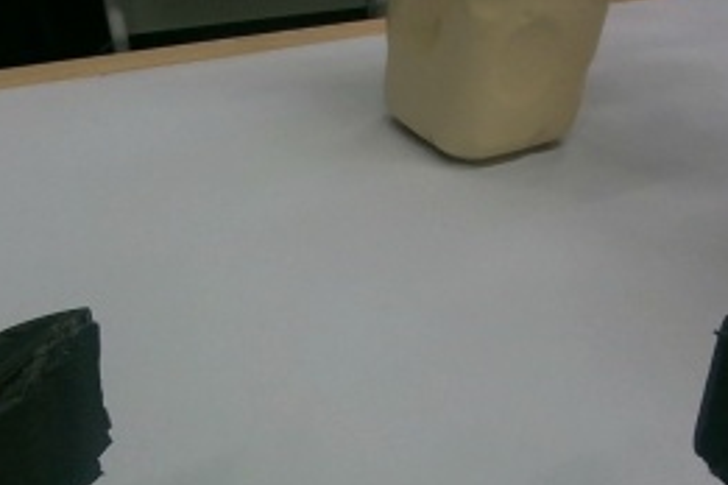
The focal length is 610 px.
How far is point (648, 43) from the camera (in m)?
0.45
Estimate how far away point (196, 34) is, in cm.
165.5
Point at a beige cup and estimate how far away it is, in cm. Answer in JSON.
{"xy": [492, 62], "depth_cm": 25.9}
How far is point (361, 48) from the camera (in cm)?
42.1
